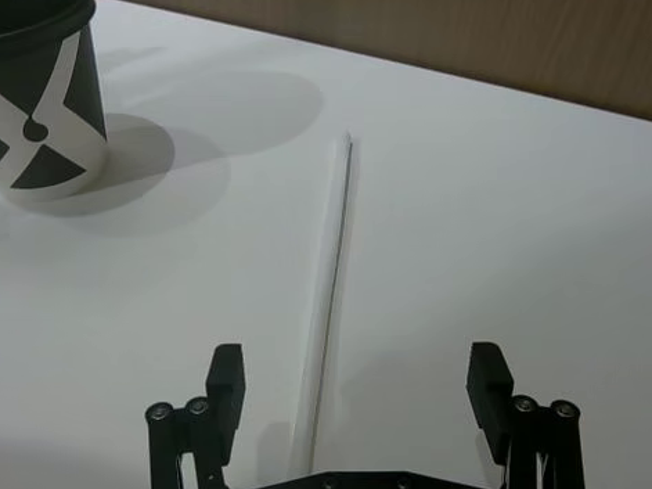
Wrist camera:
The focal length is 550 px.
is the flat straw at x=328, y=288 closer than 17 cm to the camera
no
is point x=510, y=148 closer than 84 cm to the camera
yes
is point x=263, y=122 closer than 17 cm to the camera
no
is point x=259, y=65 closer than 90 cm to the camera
yes
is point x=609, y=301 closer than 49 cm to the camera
yes
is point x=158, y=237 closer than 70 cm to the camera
yes
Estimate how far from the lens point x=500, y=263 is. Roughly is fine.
27 cm
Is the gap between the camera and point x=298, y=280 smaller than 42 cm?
yes
